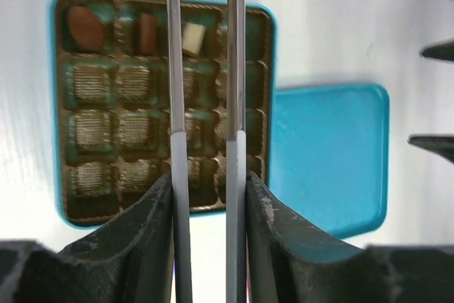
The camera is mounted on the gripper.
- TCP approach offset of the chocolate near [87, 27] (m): 0.159
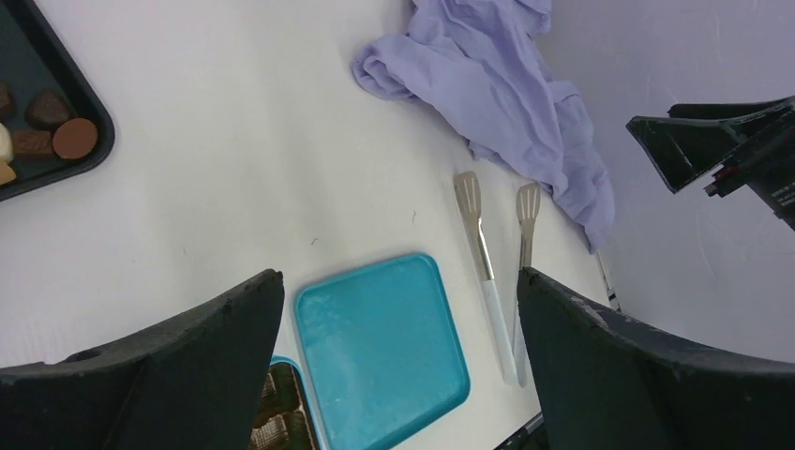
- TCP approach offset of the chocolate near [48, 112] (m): 0.186
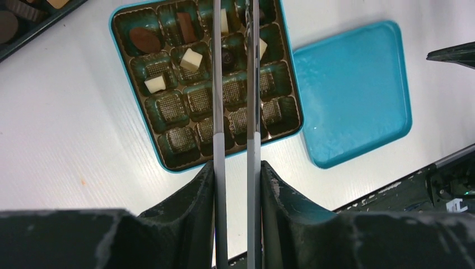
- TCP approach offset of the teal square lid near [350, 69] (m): 0.222
